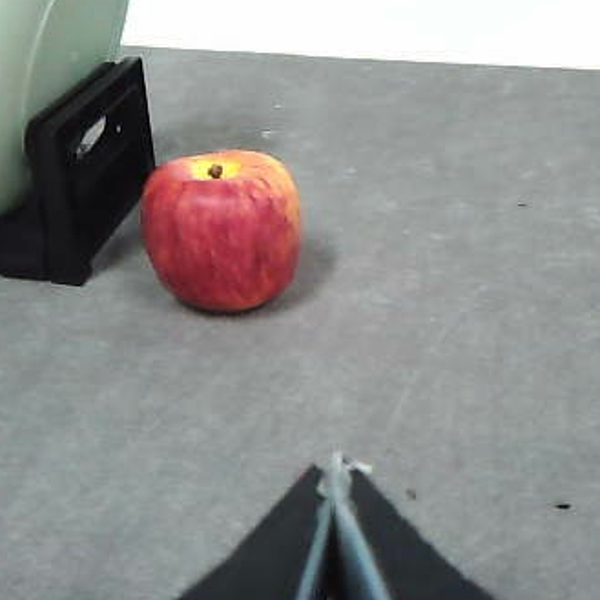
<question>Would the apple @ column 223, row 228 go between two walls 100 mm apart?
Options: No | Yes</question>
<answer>Yes</answer>
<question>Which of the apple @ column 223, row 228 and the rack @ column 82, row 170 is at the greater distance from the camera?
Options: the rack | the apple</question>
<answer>the rack</answer>
